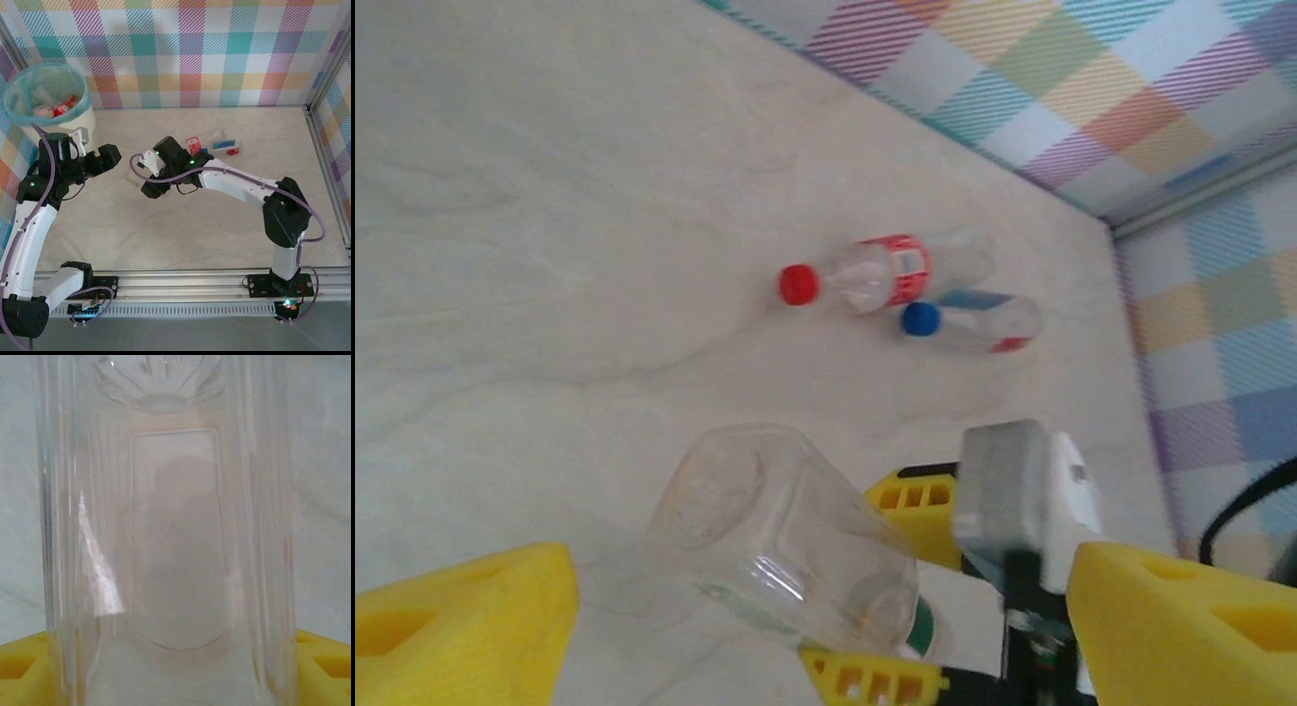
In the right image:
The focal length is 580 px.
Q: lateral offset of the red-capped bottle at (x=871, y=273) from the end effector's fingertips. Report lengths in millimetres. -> 42 mm right or so.
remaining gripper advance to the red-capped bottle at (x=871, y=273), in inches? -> Looks like 14.3 in.
